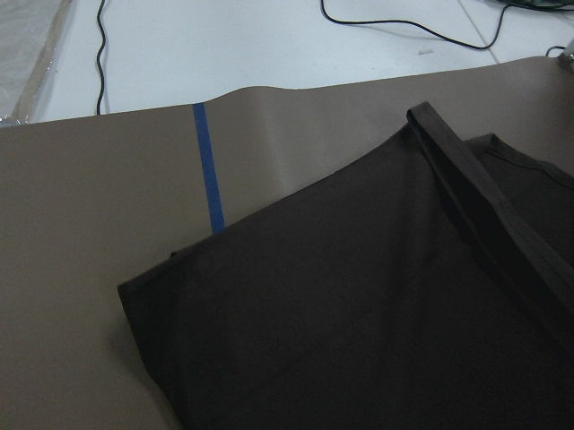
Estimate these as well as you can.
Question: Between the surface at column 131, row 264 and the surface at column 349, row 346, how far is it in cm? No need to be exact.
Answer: 16 cm

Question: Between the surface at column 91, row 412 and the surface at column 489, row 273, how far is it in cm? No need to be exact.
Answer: 29 cm

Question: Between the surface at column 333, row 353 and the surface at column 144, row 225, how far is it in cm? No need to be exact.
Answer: 17 cm

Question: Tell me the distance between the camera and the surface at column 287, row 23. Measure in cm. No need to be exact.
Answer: 58 cm

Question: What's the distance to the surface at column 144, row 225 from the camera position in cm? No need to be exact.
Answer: 31 cm

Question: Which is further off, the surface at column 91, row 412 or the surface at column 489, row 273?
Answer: the surface at column 489, row 273

